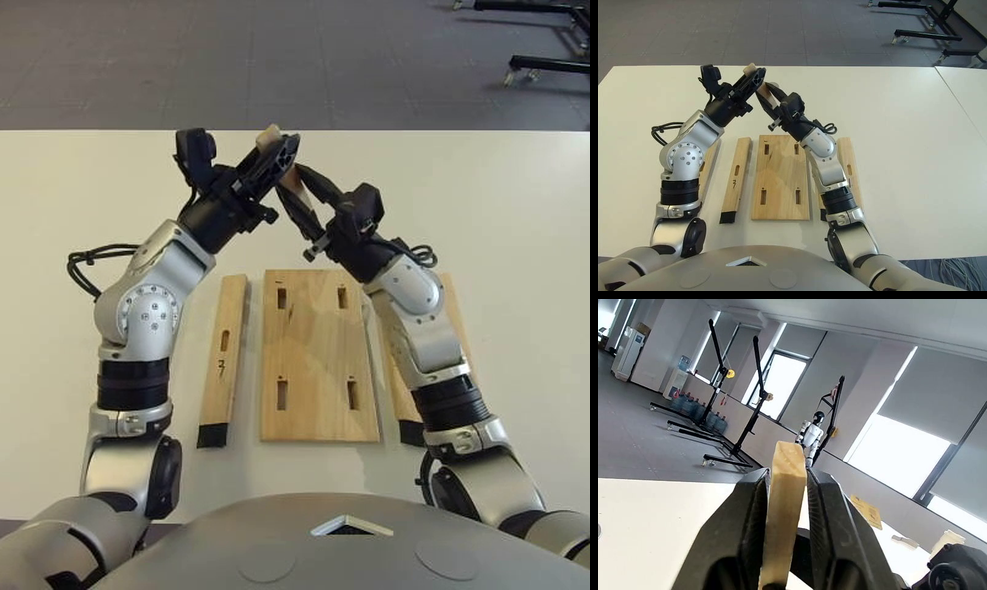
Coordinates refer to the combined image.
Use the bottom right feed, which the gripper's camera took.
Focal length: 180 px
Straight-line distance, the point at x=966, y=486 to the bar at pixel x=785, y=508? (Unit: centimetres)
279.5 cm

Straight-line distance, the point at x=758, y=515 to the point at x=949, y=440? (Unit: centimetres)
283.2 cm

Straight-line distance, the point at x=964, y=438 to the point at x=605, y=576? (Unit: centimetres)
292.9 cm

Straight-line distance, the point at x=615, y=514 to the point at x=961, y=469? (Unit: centimetres)
285.4 cm

Does the point at x=758, y=515 appear deeper in the image than the point at x=949, y=440? Reply YES or NO.
NO

What's the range from the camera to the bar at pixel x=785, y=508? (Unit: centimetres)
7.5 cm

I want the one farther from the camera, the point at x=605, y=576 or the point at x=615, y=514.
The point at x=615, y=514

Determine whether the point at x=964, y=438 is positioned at a distance of less than 100 cm from the camera. Reply YES or NO.
NO

